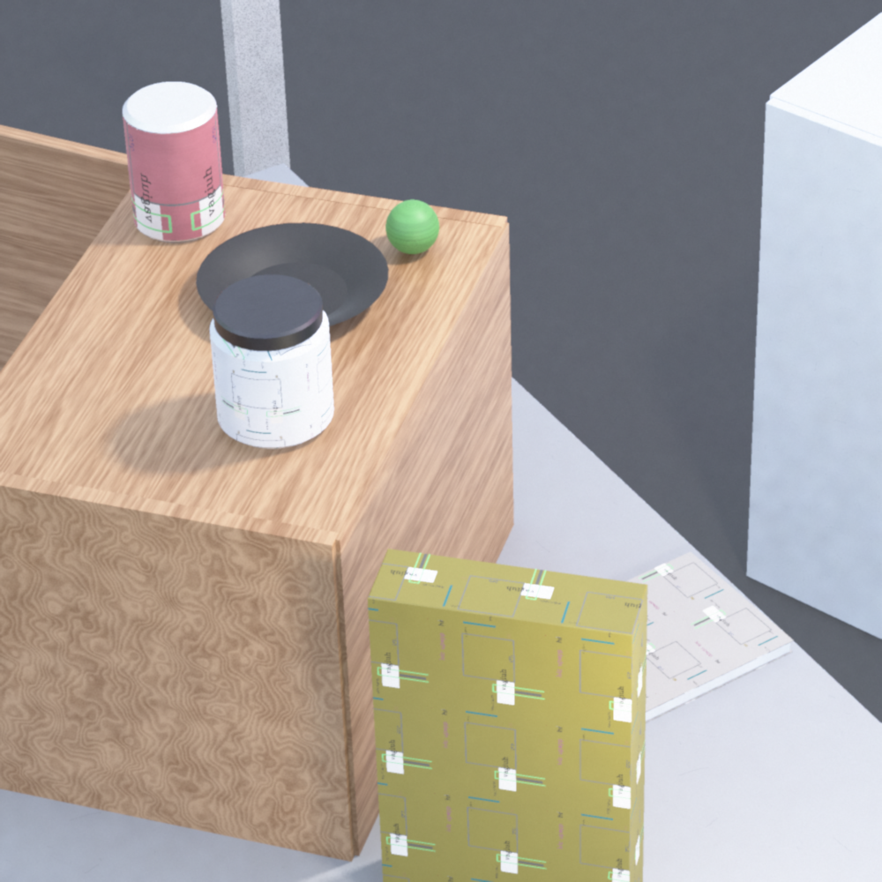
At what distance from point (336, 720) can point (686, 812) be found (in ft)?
0.996

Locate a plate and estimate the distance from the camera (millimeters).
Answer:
(302, 257), 2488 millimeters

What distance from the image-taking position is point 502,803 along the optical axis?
7.461 feet

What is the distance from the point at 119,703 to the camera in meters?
2.376

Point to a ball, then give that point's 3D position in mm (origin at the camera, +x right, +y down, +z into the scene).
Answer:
(412, 227), at (-22, -168, 2469)

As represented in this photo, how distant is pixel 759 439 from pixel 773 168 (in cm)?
38.5

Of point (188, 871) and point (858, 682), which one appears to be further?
point (858, 682)

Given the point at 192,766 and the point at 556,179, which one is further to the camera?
the point at 556,179

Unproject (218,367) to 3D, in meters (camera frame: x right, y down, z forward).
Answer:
(-0.161, -0.053, 2.276)

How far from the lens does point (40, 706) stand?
7.891 feet

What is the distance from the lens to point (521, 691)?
2.202 m

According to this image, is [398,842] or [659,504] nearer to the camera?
[398,842]

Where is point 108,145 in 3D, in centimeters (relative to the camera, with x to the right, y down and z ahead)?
(-50.1, -44.6, 475.0)

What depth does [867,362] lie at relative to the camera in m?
3.589

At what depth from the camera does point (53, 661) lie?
237.1cm

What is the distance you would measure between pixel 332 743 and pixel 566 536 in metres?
0.442

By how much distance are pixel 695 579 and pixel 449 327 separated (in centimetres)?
36.2

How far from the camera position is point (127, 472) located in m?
2.285

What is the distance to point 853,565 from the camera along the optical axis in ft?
12.378
